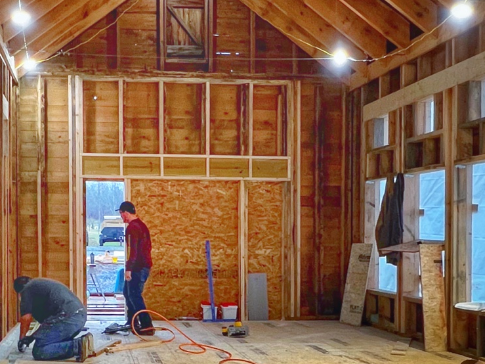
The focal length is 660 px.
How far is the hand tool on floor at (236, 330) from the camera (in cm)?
824.2
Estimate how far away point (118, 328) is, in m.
8.379
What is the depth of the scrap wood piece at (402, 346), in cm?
729.3
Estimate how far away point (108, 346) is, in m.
6.908
